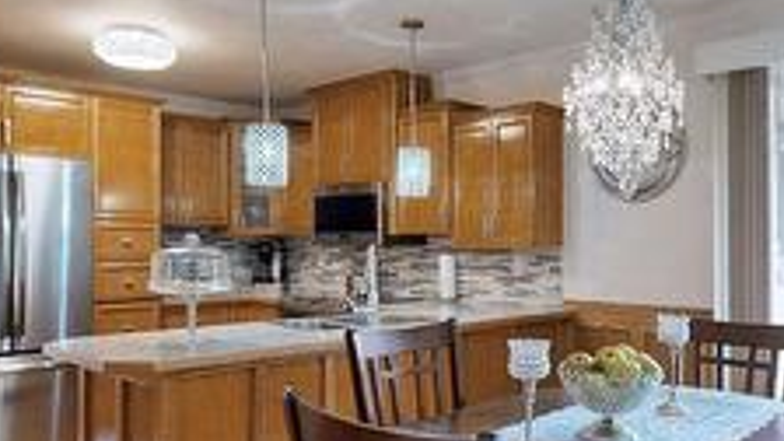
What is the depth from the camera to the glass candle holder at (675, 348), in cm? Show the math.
Opposite edges: (673, 312), (673, 416)
Physical size across the line of sight ≈ 31.3 cm
Apparent size = 416 - 312 = 104 px
Focal length ≈ 760 px
Distance from the camera = focal length * physical size / apparent size = 760 * 31.3 / 104 = 228.7 cm
